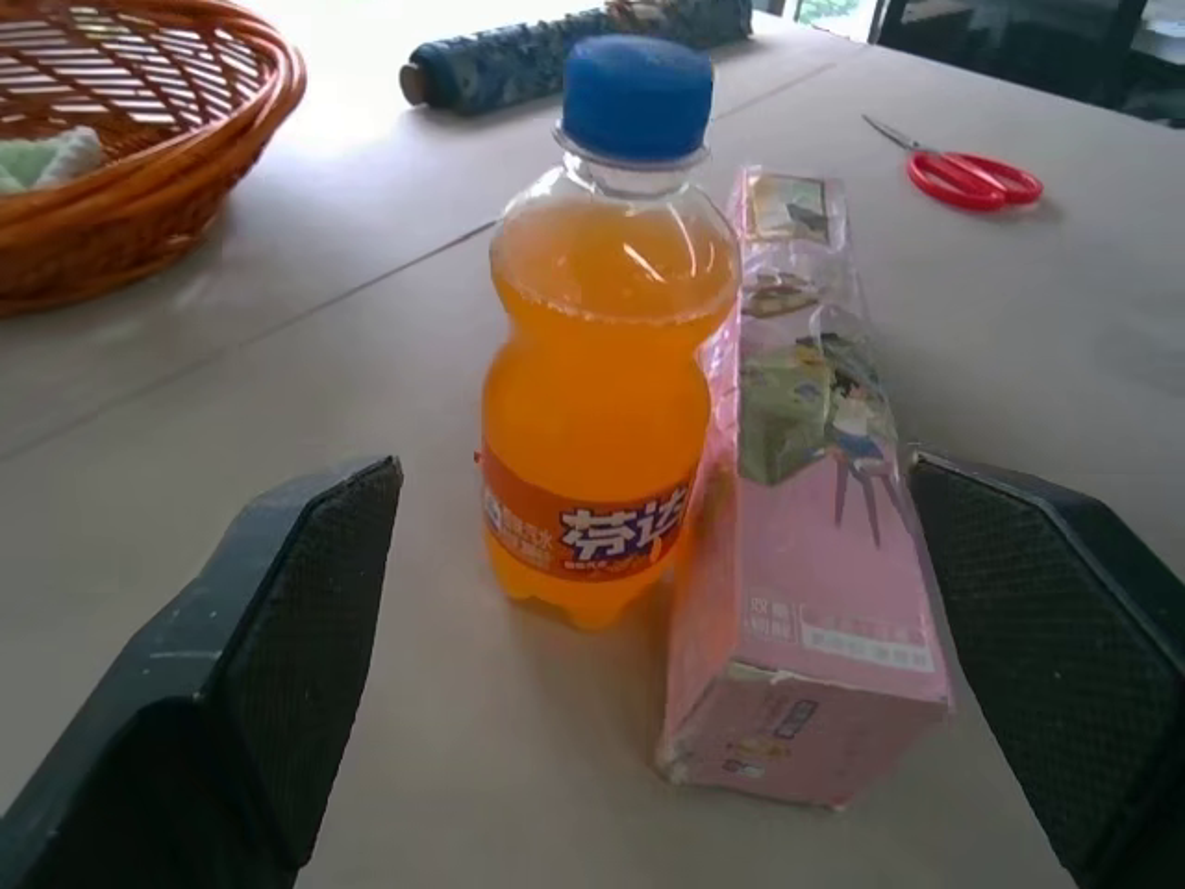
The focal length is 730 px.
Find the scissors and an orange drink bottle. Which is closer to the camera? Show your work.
Scissors: at (976, 184), depth ≈ 44.5 cm
Orange drink bottle: at (615, 260), depth ≈ 14.2 cm
Comparison: 14.2 < 44.5
Answer: orange drink bottle
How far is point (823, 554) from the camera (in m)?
0.172
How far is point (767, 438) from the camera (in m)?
0.201
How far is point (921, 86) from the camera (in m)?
0.608
